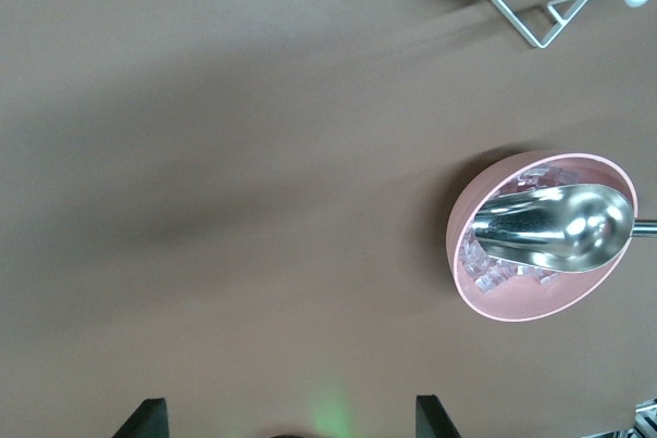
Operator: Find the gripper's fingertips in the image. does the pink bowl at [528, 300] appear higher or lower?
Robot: Higher
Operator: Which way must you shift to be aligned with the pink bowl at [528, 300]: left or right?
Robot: Right
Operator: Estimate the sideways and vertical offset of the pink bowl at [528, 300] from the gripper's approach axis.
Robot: 262 mm to the right and 40 mm down
